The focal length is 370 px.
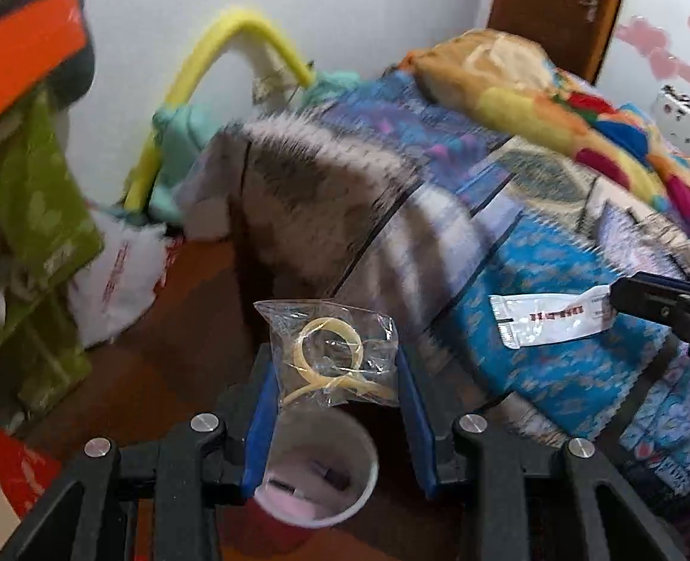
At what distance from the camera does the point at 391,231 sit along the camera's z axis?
0.377m

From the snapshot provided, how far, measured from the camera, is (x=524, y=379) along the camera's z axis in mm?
355

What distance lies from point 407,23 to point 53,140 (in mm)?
1928

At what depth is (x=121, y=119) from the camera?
0.782 metres

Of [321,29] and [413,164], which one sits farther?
[321,29]

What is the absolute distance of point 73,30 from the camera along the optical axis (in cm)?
28.2

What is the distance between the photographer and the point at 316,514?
55.1 cm

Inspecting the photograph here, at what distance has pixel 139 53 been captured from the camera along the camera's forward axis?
0.706 metres

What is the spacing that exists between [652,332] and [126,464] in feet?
1.595

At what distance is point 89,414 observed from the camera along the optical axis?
1.978ft

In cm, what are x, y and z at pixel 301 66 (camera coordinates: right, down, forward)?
(-14.8, -73.9, 111.2)

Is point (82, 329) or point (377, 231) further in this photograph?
point (82, 329)

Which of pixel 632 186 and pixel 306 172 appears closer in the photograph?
pixel 306 172

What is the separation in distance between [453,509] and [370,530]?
0.542 feet

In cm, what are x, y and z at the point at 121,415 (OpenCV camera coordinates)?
(-45.8, 28.5, 62.4)

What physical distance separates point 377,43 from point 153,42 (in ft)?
3.947

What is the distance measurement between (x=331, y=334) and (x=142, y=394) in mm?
717

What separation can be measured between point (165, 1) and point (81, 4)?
37.0cm

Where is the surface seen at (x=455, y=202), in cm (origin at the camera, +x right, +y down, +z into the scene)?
(12.2, -8.5, 38.6)

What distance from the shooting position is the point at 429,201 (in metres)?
0.372

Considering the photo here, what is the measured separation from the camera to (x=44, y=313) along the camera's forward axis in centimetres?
51.6

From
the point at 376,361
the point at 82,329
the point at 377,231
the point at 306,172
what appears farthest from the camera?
the point at 82,329

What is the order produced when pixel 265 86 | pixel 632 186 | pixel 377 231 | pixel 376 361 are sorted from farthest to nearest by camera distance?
pixel 265 86 → pixel 632 186 → pixel 377 231 → pixel 376 361
